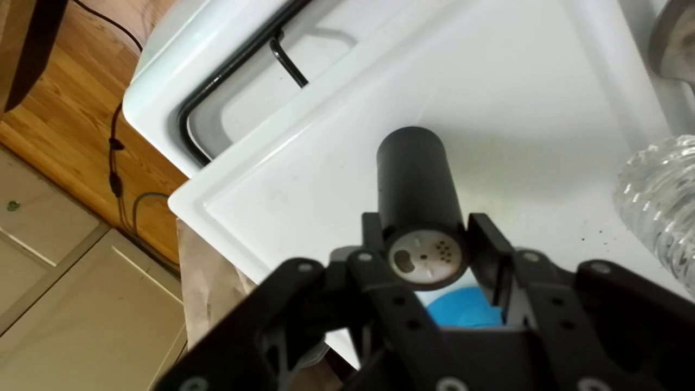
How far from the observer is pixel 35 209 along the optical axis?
1.40 m

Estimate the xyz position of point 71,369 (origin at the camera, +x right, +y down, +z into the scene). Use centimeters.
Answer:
(-86.0, 53.1, 123.1)

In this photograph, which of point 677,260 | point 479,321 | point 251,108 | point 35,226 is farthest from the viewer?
point 35,226

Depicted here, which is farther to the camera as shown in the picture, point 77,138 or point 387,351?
point 77,138

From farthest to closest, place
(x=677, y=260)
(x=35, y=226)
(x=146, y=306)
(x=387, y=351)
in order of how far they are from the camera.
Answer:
(x=146, y=306) → (x=35, y=226) → (x=677, y=260) → (x=387, y=351)

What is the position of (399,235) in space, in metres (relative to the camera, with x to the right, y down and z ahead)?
(0.020, 0.016, 0.161)

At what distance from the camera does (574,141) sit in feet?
0.77

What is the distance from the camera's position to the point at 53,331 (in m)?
1.24

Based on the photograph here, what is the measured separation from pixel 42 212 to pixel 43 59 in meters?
1.25

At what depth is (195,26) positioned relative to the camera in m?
0.27

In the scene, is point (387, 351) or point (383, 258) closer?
point (387, 351)

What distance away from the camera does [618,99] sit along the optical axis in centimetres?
22.1

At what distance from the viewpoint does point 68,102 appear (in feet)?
4.37

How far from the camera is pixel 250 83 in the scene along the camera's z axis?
288 millimetres

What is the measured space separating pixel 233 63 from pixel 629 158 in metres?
0.25

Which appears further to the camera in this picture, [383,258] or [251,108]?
[251,108]

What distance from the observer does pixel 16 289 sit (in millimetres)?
1225

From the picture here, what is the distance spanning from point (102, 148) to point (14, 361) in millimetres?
702

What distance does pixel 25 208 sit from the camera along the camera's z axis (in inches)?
54.23

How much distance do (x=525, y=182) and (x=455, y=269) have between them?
0.376 ft

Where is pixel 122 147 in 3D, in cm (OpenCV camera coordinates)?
(-80.2, -17.3, 140.5)

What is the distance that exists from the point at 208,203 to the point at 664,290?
0.25 metres

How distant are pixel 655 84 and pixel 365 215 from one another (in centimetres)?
21.1
